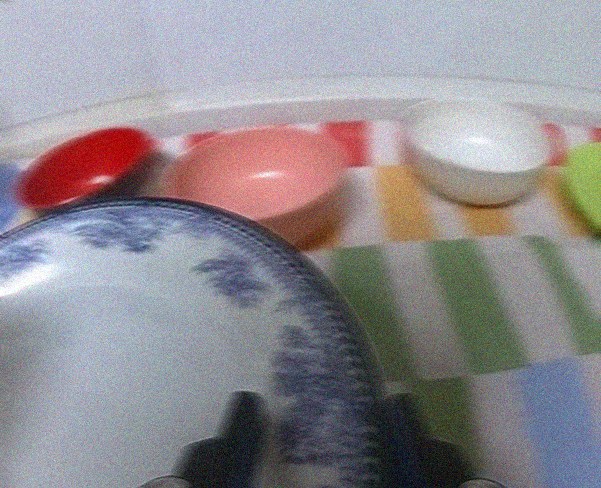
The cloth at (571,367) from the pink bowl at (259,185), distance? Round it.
about 0.24 meters
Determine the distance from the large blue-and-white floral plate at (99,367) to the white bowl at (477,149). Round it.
about 0.32 meters
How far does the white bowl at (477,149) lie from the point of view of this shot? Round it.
about 0.35 meters
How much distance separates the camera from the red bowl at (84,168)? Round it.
about 0.34 meters
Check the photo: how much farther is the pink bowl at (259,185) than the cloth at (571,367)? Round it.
about 0.12 meters
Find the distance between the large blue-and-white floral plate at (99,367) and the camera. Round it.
about 0.14 meters
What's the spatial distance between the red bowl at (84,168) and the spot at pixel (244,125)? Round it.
about 0.15 meters
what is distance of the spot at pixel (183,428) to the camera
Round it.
about 0.12 meters
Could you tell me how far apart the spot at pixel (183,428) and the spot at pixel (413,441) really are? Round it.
about 0.07 meters
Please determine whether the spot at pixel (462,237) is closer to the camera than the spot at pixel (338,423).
no
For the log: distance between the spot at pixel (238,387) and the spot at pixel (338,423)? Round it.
about 0.03 meters
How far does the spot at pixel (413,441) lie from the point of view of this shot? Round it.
about 0.09 meters
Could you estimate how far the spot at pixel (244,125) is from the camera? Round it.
about 0.40 meters
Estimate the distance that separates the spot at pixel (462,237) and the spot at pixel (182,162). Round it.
about 0.20 meters
